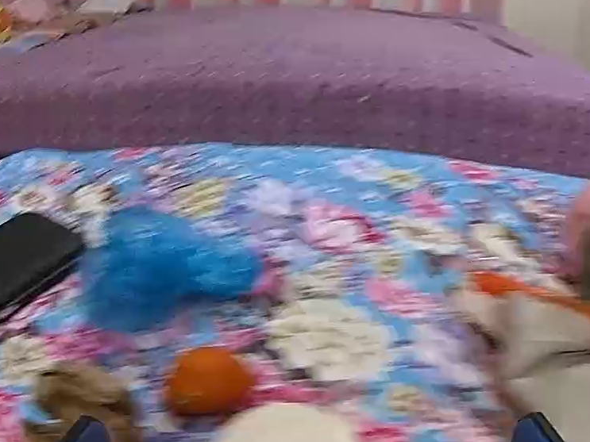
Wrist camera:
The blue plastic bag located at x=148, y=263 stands five centimetres high.
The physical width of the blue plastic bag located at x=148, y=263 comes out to five centimetres.
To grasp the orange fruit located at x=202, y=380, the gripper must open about four centimetres.
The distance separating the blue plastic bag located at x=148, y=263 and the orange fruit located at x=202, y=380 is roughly six centimetres.
